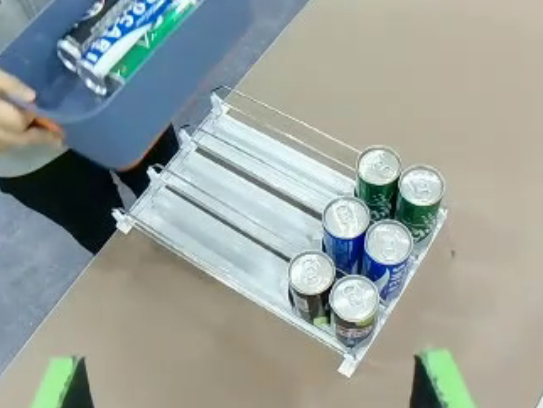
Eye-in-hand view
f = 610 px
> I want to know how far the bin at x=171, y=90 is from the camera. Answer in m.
Estimated at 0.652 m.
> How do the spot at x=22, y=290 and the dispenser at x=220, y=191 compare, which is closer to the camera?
The dispenser at x=220, y=191 is nearer.
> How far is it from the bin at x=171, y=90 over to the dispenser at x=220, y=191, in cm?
Best guess: 22.0 cm.
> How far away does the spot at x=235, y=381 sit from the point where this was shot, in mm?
Its depth is about 723 mm.
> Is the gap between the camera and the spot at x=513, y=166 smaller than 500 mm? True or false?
False.
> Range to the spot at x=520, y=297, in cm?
About 73.2 cm.
